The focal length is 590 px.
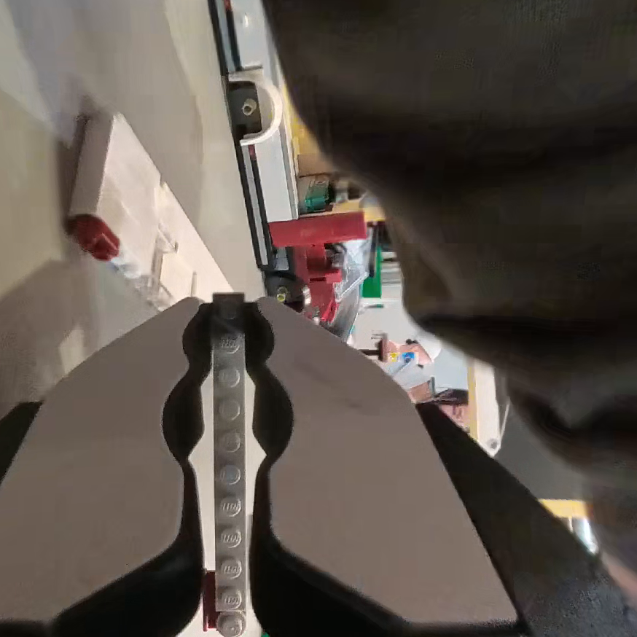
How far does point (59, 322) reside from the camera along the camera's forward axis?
0.423ft

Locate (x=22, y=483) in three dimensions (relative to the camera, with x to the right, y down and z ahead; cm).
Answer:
(-4.1, 2.3, 7.4)

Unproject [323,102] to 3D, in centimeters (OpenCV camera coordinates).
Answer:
(0.0, -5.2, 14.7)

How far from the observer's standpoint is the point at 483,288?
0.163 meters

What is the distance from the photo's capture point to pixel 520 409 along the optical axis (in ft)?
0.628

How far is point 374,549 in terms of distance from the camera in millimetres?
72

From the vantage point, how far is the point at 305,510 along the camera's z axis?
0.076 metres

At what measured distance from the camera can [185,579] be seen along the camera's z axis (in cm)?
7.2

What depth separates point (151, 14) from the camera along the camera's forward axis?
0.628ft

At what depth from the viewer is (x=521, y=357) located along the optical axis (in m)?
0.168

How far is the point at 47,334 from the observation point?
12.4 cm
